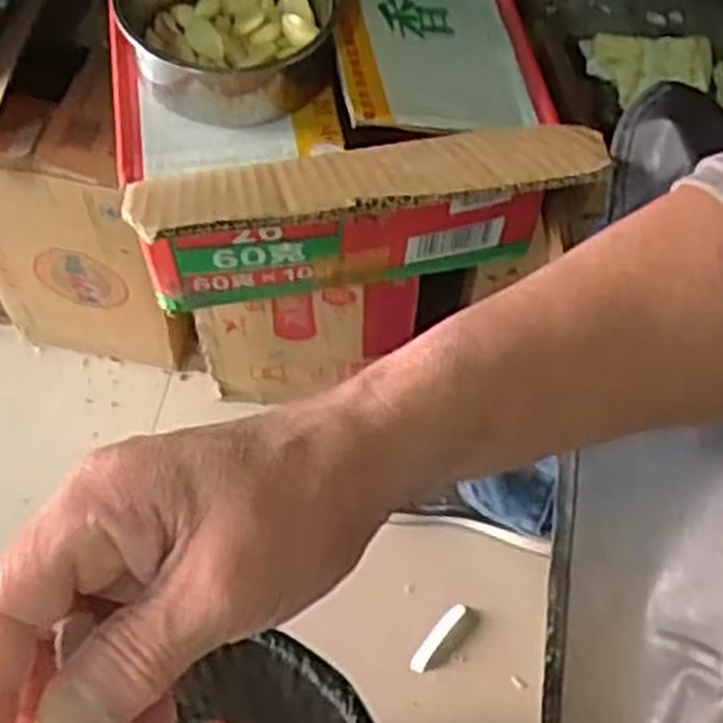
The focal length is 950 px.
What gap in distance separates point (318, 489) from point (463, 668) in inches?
23.27

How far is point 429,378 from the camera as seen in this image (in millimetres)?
293

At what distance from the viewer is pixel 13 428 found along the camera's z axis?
0.907 metres

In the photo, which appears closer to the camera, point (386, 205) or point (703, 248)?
point (703, 248)

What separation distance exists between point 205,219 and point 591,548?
0.229 m

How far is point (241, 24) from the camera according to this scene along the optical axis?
576mm

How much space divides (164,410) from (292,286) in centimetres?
35.0

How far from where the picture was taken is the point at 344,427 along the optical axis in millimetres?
285

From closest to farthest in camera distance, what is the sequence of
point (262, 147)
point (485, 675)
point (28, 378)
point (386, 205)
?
point (386, 205) → point (262, 147) → point (485, 675) → point (28, 378)

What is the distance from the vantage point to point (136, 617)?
26.4cm

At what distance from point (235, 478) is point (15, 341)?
29.38 inches

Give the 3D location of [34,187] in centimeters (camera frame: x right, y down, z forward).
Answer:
(-25.2, -13.4, 72.4)

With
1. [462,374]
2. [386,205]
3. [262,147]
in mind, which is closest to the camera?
[462,374]

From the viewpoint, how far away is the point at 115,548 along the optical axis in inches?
10.52

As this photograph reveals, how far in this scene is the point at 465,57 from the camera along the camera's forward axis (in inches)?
22.37

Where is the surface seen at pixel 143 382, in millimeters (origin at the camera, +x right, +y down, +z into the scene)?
(-212, 20, 932)

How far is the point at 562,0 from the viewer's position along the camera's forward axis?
2.528 ft

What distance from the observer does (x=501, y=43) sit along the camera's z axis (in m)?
0.581

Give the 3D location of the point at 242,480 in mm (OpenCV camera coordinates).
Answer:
(-33, 33, 270)

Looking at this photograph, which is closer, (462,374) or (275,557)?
(275,557)

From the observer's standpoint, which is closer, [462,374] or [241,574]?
[241,574]

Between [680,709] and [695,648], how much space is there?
0.089ft

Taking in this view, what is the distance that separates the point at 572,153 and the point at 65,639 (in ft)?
1.007
